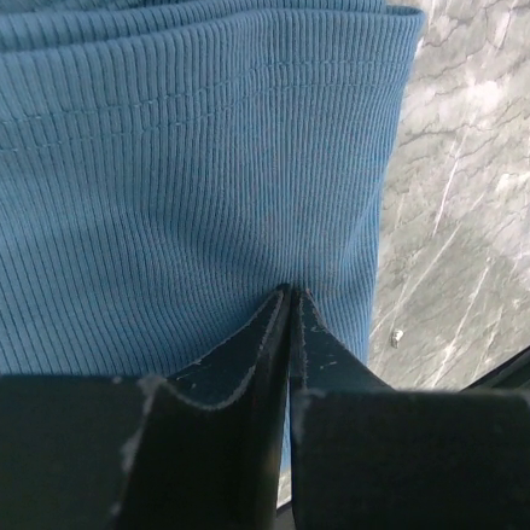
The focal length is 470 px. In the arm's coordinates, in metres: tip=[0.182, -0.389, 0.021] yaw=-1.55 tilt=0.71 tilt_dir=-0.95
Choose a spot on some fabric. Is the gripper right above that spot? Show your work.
Fabric: at (159, 128)
Spot straight below the gripper: (276, 286)
Error right in the picture ≈ -0.034 m
Error up in the picture ≈ 0.060 m
Picture right, in the arm's axes = (cos(yaw), sin(yaw)) = (cos(-1.55), sin(-1.55)) = (0.021, -1.000)
Picture up, in the arm's axes = (-sin(yaw), cos(yaw)) = (1.000, 0.021)
Move = error right * picture right + error up * picture up = -0.034 * (0.021, -1.000) + 0.060 * (1.000, 0.021) = (0.059, 0.035) m
New position = tip + move = (0.182, -0.389) + (0.059, 0.035) = (0.241, -0.354) m
Distance to move = sqrt(0.059^2 + 0.035^2) = 0.069 m
Lined up (within 0.02 m)? 0.069 >= 0.02, so no
